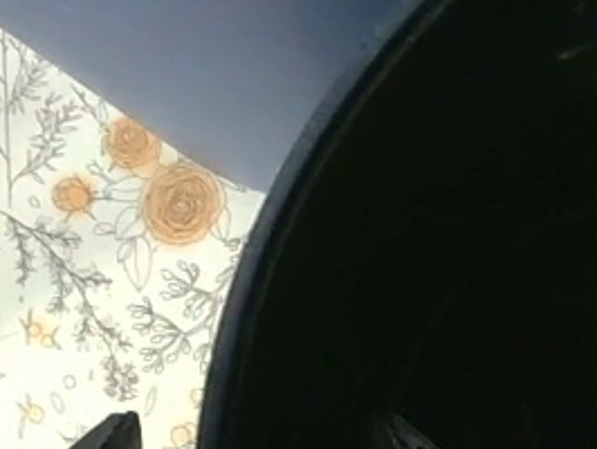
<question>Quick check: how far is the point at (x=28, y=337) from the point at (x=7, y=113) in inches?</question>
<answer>4.5</answer>
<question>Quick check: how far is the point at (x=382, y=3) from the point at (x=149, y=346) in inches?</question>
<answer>10.6</answer>
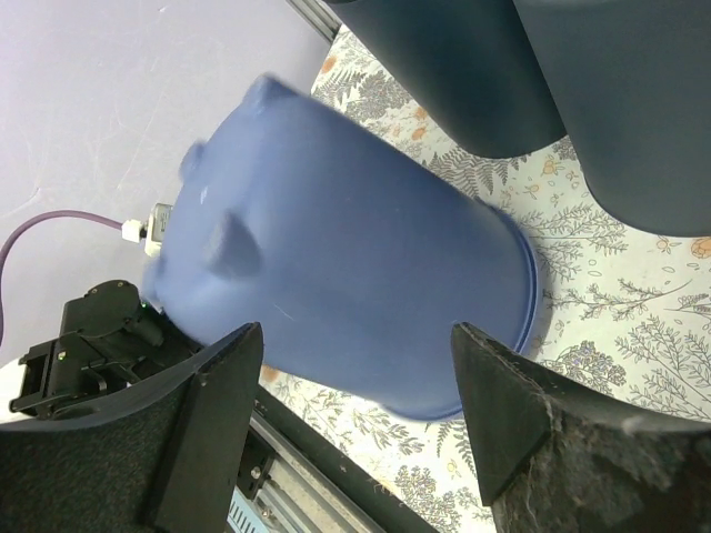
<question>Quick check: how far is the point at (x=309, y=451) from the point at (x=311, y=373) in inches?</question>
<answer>11.4</answer>
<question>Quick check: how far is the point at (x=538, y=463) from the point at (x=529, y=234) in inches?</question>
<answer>15.9</answer>
